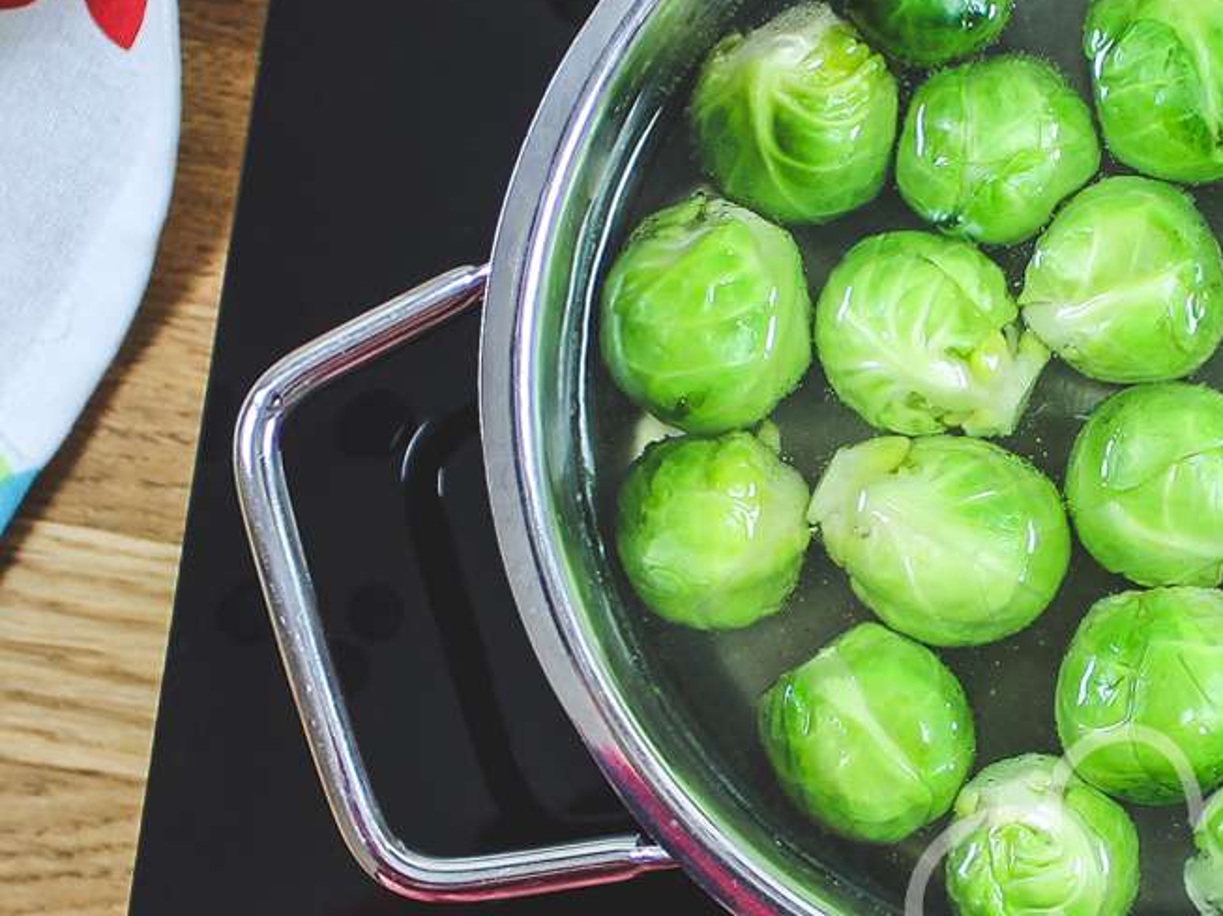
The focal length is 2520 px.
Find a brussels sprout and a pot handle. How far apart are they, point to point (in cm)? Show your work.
Brussels sprout: at (944, 534), depth ≈ 41.2 cm
Pot handle: at (313, 641), depth ≈ 37.7 cm
Difference in the image plane ≈ 9.8 cm
Depth difference = 41.2 − 37.7 = 3.5 cm
Straight-line distance = √(difference in the image plane² + depth difference²) = √(9.8² + 3.5²) = 10.4 cm
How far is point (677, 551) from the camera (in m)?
0.414
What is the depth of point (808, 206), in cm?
43.0
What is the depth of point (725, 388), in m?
0.420
